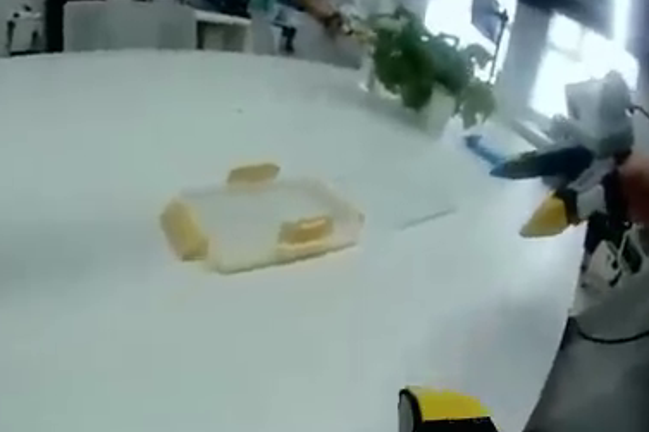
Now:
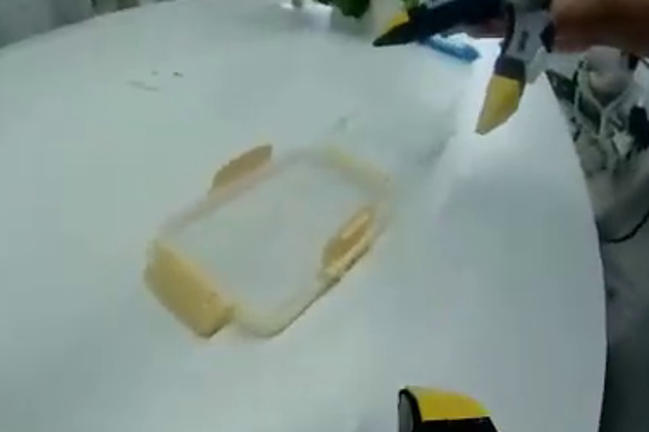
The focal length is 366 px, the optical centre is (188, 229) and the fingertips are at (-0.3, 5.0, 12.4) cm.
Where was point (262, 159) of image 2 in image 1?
[270, 174]
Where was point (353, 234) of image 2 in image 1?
[309, 230]
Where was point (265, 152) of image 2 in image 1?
[273, 170]
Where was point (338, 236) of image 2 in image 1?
[293, 225]
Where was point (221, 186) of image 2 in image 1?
[233, 182]
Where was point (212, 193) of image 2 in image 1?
[226, 184]
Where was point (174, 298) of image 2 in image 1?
[173, 232]
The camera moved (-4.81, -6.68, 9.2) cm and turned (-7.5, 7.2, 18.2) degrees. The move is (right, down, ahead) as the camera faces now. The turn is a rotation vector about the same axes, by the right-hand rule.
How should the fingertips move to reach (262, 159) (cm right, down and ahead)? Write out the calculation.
Match in image 1: (270, 174)
Lens distortion: small
Without the rotation = (270, 174) rotated by (7.5, -7.2, -18.2) degrees = (196, 110)
Shift in x = 196 − 262 = -66 px
Pixels from centre = 196 − 188 = 8 px
Depth = (focal length × move right − pixels from centre × move ahead) / shift = (366 × (-4.81) − 8 × 9.2) / (-66) = (-1760.46 − 73.6) / (-66) = -1834.06 / (-66) = 27.8 cm
Right of the camera ≈ 5.7 cm
Down from the camera ≈ -5.5 cm
From the fingertips = (right, down, depth) − fingertips = (5.7, -5.5, 27.8) − (-0.3, 5.0, 12.4) = (6.0, -10.5, 15.4) cm
Would closing now pinch that exact spot? no
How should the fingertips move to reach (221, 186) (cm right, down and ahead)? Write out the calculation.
Match in image 1: (233, 182)
Lens distortion: small
Without the rotation = (233, 182) rotated by (7.5, -7.2, -18.2) degrees = (163, 128)
Shift in x = 163 − 221 = -58 px
Pixels from centre = 163 − 188 = -25 px
Depth = (focal length × move right − pixels from centre × move ahead) / shift = (366 × (-4.81) − (-25) × 9.2) / (-58) = (-1760.46 − (-230)) / (-58) = -1530.46 / (-58) = 26.4 cm
Right of the camera = (x − centre x) × depth / focal length = (221 − 188) × 26.4 / 366 = 2.4 cm
Down from the camera = (y − centre y) × depth / focal length = (186 − 229) × 26.4 / 366 = -3.1 cm
From the fingertips = (right, down, depth) − fingertips = (2.4, -3.1, 26.4) − (-0.3, 5.0, 12.4) = (2.7, -8.1, 14.0) cm
Would closing now pinch that exact spot? no
